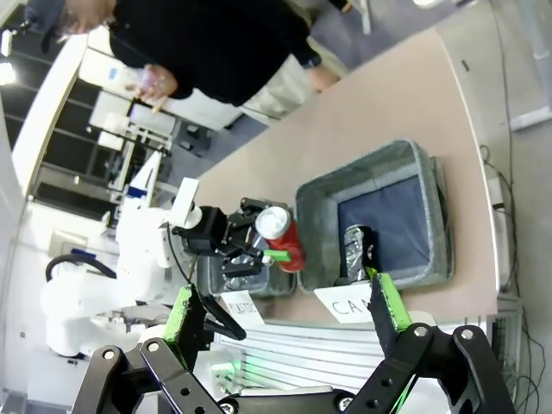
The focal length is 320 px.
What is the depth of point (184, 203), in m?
0.464
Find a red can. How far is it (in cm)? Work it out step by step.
Pixel: (274, 223)
Opposite edges: (270, 248), (297, 230)
Span in the image = √((297 − 270)² + (248 − 230)²) = 32 px
Physical span ≈ 4.7 cm
Distance = focal length × physical span / span in the image = 320 × 4.7 / 32 = 47.0 cm
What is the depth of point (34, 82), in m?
4.017
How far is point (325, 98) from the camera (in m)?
0.802
